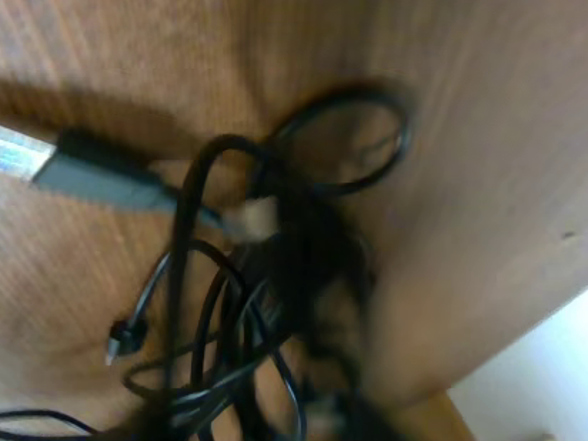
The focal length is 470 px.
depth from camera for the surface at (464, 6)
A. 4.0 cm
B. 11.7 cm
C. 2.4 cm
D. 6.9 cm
B
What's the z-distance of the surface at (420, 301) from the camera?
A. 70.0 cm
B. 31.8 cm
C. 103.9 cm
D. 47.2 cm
B
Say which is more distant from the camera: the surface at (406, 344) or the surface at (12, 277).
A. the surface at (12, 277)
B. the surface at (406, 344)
B
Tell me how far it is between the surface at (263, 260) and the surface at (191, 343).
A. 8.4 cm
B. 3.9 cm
A
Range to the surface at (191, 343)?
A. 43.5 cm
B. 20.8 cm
B
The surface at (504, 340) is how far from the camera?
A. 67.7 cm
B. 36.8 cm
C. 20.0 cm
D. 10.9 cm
A
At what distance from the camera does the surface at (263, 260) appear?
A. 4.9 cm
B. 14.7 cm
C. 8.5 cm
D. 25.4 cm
B
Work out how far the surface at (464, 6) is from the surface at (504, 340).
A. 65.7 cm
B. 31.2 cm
A
